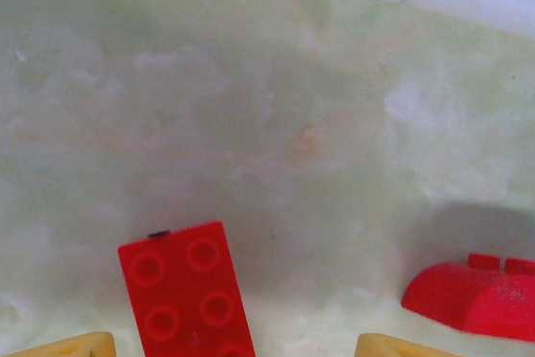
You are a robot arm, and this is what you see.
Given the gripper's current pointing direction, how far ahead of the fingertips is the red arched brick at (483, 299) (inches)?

Roughly 0.5 in.

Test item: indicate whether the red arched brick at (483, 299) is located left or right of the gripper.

I'd say right.

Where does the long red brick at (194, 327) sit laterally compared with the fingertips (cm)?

Around 1.2 cm to the left.

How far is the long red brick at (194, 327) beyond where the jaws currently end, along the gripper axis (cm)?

Approx. 0.9 cm.

